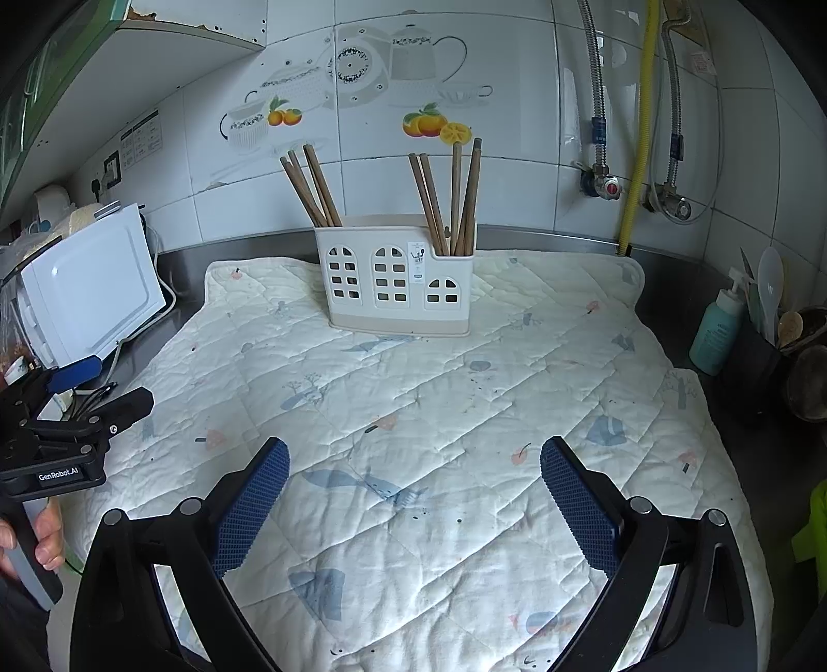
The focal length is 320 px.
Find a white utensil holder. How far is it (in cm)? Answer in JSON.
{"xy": [386, 278], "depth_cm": 37.4}
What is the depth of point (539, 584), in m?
0.157
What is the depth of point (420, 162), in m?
0.245
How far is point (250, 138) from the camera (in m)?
0.401
